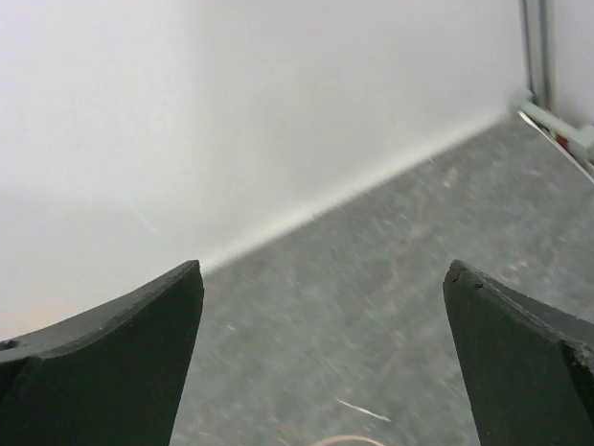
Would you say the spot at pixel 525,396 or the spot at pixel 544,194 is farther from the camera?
The spot at pixel 544,194
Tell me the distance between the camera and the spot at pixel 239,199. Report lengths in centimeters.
67.1 cm
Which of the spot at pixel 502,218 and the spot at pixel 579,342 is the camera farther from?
The spot at pixel 502,218
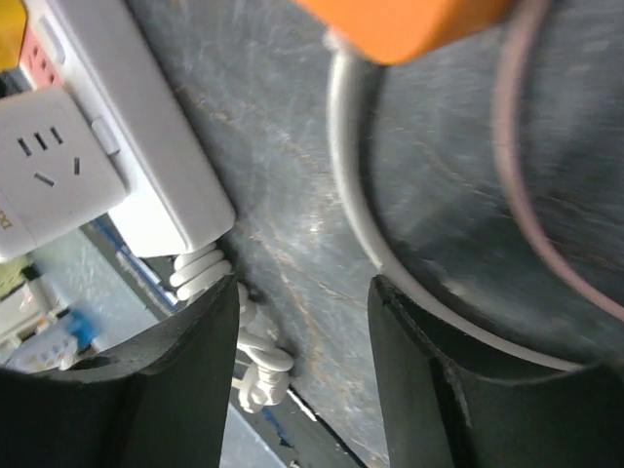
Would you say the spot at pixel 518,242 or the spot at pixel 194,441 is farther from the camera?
The spot at pixel 518,242
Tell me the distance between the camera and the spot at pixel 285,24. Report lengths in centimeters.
12.8 cm
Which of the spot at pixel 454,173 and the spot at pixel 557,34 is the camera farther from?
The spot at pixel 454,173
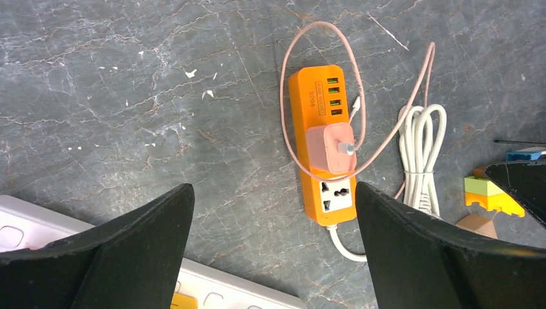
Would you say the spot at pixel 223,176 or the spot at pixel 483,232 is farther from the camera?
The spot at pixel 483,232
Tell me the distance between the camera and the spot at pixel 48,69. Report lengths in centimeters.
23.4 cm
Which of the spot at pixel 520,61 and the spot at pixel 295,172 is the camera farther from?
The spot at pixel 520,61
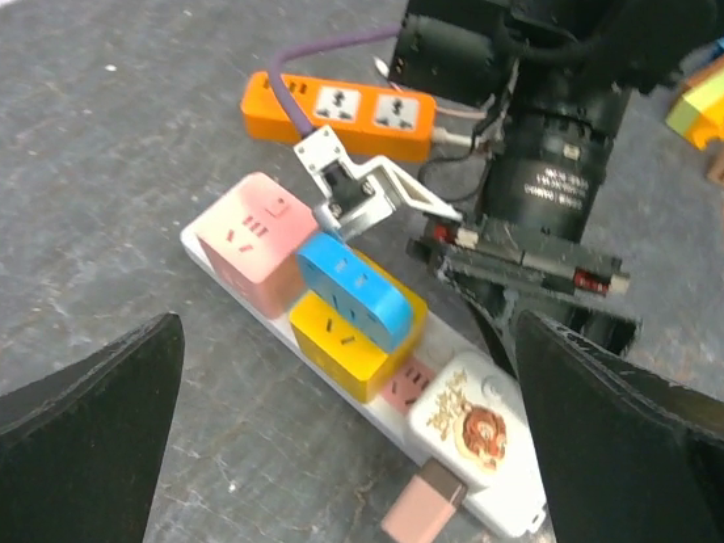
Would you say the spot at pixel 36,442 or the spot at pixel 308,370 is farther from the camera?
The spot at pixel 308,370
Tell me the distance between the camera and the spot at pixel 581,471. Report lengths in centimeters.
10.8 cm
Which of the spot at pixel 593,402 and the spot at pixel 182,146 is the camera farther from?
The spot at pixel 182,146
